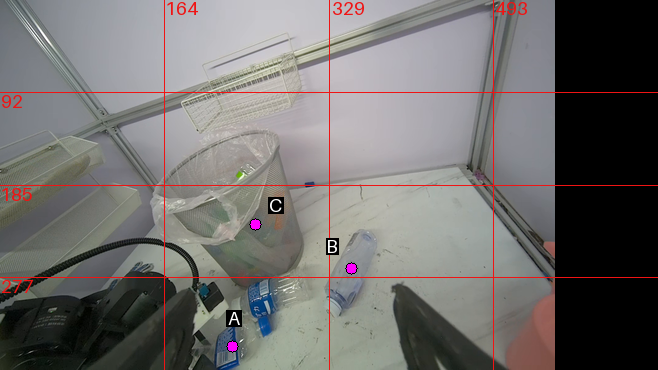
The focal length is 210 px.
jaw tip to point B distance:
36.5 centimeters
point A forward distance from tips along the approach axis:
15.3 centimeters
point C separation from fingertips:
29.9 centimeters
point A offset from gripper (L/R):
10.7 centimeters left
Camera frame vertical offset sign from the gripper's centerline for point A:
down
